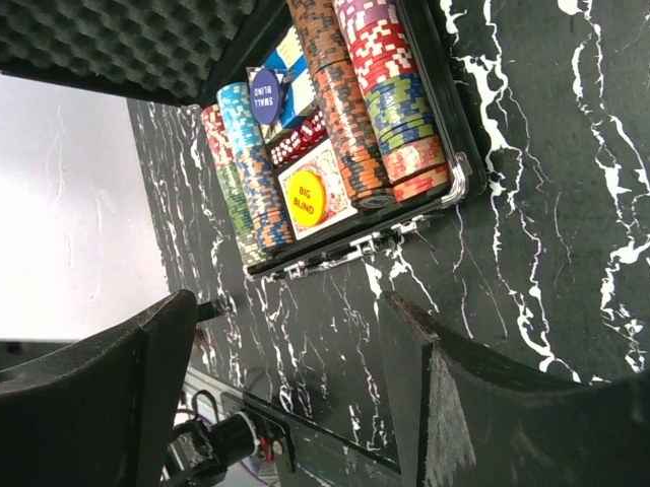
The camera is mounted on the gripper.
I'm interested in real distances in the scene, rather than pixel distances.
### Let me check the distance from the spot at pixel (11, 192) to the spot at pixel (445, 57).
73.9 cm

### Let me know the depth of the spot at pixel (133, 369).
9.3 cm

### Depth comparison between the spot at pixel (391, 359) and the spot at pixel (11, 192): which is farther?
the spot at pixel (11, 192)

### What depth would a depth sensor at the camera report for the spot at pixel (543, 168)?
25.9 cm

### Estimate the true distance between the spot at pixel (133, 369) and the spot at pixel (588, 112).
25.0 cm

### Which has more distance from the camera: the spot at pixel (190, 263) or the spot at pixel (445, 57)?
the spot at pixel (190, 263)

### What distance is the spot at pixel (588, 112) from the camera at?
23.6 cm

